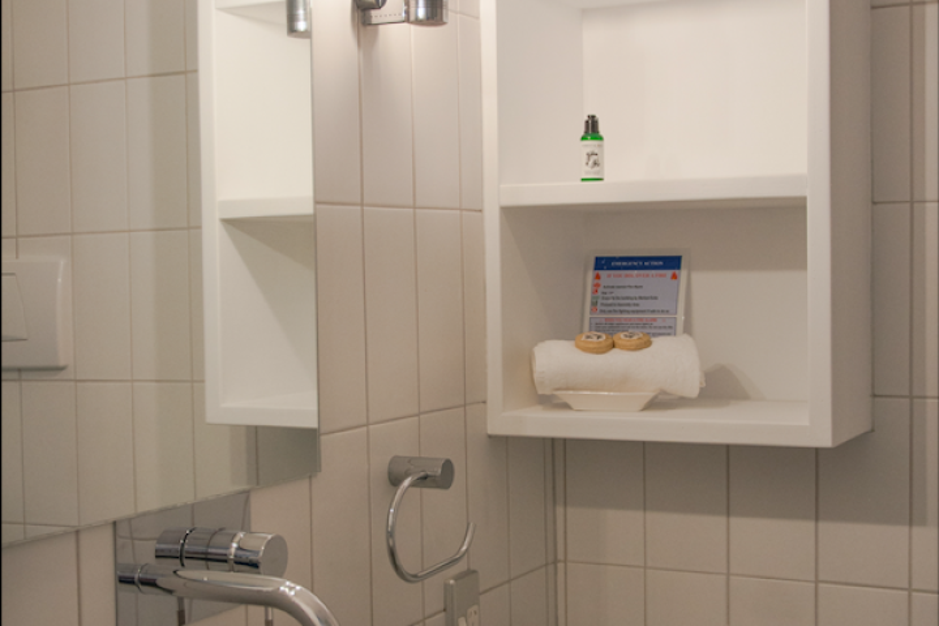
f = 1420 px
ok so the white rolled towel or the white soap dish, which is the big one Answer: white rolled towel
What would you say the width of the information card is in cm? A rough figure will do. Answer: 13
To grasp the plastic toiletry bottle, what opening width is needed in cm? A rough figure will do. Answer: 3
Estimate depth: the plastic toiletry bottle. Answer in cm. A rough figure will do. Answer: 184
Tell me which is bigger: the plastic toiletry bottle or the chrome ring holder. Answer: chrome ring holder
